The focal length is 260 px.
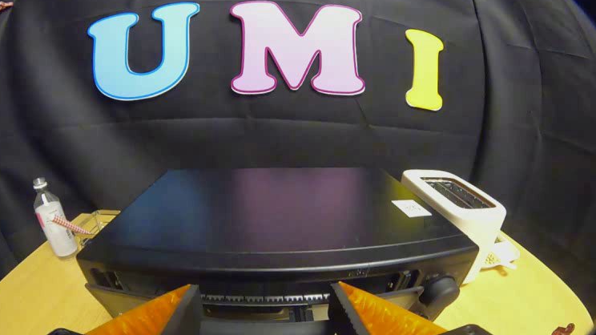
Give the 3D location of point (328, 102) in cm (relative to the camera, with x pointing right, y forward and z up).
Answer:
(8.6, 68.8, 20.0)

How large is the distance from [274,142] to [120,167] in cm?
42.7

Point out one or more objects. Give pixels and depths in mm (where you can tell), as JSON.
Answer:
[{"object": "wire rack", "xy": [265, 300]}, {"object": "round knob", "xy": [438, 287], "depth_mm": 171}, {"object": "white slot toaster", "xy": [454, 203], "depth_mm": 349}, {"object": "small plastic bottle", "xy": [53, 227]}, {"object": "black toaster oven", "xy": [273, 223], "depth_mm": 208}, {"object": "wooden table", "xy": [9, 319]}]

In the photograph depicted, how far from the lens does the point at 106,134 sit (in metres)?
0.557

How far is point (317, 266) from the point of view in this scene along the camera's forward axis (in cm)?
15.4

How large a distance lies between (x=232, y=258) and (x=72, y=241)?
1.427 feet

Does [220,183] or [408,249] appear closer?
[408,249]

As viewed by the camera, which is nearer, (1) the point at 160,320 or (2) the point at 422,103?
(1) the point at 160,320

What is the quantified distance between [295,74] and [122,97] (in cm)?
46.1

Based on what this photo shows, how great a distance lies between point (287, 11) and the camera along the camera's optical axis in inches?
23.49

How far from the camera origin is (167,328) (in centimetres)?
7.9

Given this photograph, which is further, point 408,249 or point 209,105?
point 209,105

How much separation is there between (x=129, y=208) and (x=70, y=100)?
1.917 ft

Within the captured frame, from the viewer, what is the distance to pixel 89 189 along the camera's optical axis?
56.9 centimetres

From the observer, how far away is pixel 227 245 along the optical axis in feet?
0.568

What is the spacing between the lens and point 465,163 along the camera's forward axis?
858mm

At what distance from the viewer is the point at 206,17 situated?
554mm

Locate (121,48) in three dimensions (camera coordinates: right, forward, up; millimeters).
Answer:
(-448, 509, 378)
